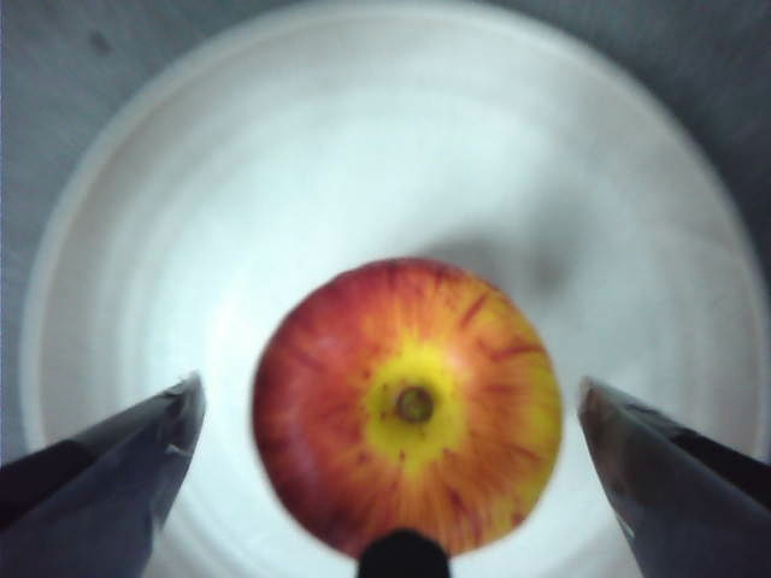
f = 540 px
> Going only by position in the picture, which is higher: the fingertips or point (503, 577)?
the fingertips
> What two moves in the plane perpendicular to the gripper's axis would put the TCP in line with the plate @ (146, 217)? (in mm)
left 72 mm / up 34 mm
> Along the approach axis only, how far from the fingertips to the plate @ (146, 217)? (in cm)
4.0 cm
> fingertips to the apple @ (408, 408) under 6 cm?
yep
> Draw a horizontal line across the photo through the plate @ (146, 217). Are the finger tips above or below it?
below
